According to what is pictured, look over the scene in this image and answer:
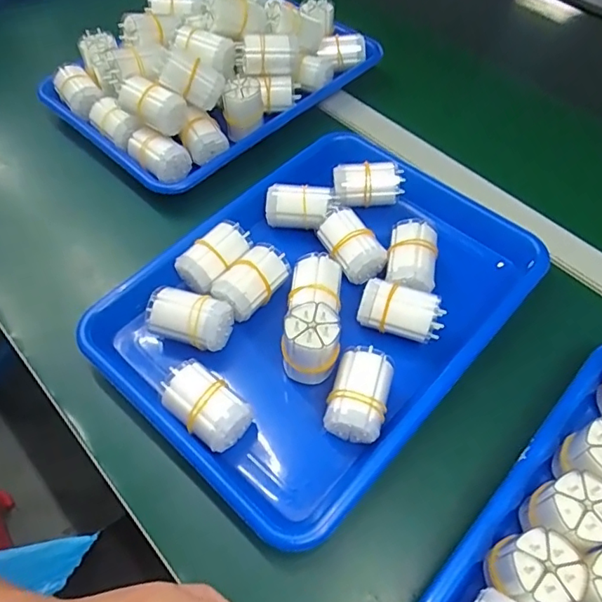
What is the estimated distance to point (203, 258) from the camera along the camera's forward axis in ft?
1.411

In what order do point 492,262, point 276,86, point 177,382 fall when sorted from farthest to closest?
point 276,86 → point 492,262 → point 177,382

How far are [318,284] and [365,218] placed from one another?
13.4 cm

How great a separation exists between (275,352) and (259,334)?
0.066 ft

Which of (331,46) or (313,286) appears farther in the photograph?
(331,46)

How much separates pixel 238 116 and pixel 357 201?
0.158 meters

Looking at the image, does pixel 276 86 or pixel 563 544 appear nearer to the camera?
pixel 563 544

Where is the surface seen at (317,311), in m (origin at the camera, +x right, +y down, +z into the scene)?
(0.012, 0.007, 0.371)

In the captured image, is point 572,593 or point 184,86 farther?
point 184,86

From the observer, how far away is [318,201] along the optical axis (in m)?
0.467

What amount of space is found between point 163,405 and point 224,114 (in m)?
0.311

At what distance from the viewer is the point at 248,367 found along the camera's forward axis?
0.424 m

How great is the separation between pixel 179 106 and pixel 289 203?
148 mm

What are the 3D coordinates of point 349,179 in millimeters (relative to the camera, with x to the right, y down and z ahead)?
(44, -113, 489)

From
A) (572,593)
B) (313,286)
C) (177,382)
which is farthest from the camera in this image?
(313,286)

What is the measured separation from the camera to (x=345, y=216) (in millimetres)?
454

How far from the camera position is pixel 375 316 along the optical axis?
0.408 metres

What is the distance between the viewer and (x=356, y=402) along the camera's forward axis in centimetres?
35.8

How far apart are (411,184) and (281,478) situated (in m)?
0.287

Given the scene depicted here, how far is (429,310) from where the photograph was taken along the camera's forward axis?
1.315ft

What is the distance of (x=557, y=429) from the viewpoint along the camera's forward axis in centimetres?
36.1

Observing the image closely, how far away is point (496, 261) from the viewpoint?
0.476m

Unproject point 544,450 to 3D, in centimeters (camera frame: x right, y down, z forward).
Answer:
(16.2, 10.0, 35.2)
